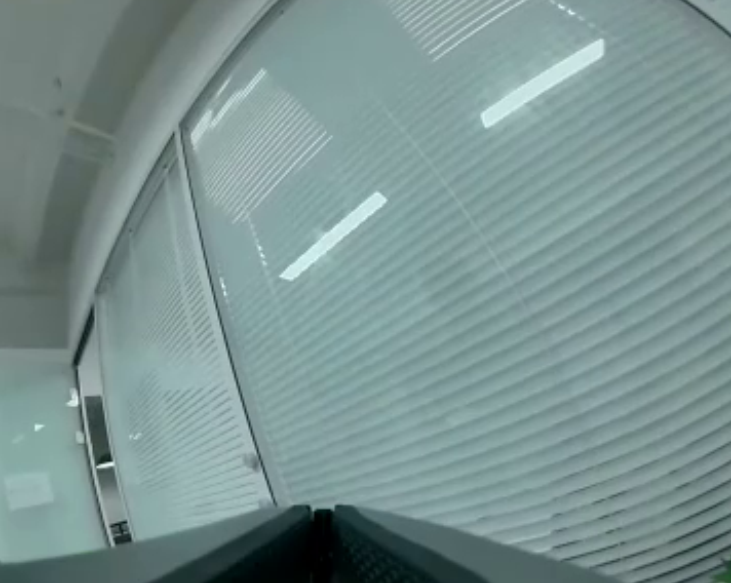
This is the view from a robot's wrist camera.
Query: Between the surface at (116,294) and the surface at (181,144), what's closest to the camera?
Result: The surface at (181,144)
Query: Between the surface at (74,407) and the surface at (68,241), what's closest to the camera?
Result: The surface at (74,407)
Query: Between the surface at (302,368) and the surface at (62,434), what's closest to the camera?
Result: The surface at (302,368)
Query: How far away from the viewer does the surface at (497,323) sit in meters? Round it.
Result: 0.4 m
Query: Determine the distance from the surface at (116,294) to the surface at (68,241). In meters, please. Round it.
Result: 1.4 m
